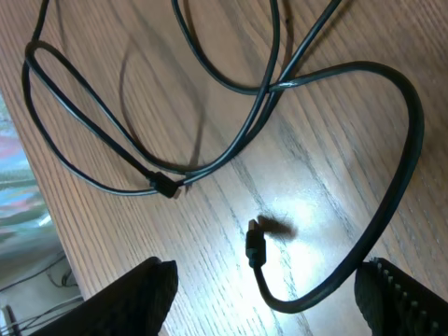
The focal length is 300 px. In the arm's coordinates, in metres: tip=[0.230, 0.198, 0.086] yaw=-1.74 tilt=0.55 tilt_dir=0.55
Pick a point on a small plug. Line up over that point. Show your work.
Small plug: at (256, 237)
Spot straight below the gripper: (325, 216)
Gap right in the image ≈ -0.041 m
Gap up in the image ≈ -0.015 m
Image right, in the arm's axes = (cos(yaw), sin(yaw)) = (cos(-1.74), sin(-1.74)) = (-0.168, -0.986)
Image up, in the arm's axes = (-sin(yaw), cos(yaw)) = (0.986, -0.168)
Move = gap right × image right + gap up × image up = -0.041 × (-0.168, -0.986) + (-0.015) × (0.986, -0.168) = (-0.008, 0.043) m
Target = tip + move = (0.230, 0.198) + (-0.008, 0.043) = (0.222, 0.241) m
Length of the move = √((-0.008)² + 0.043²) = 0.044 m
Lined up already (within 0.02 m)? 0.044 ≥ 0.02, so no
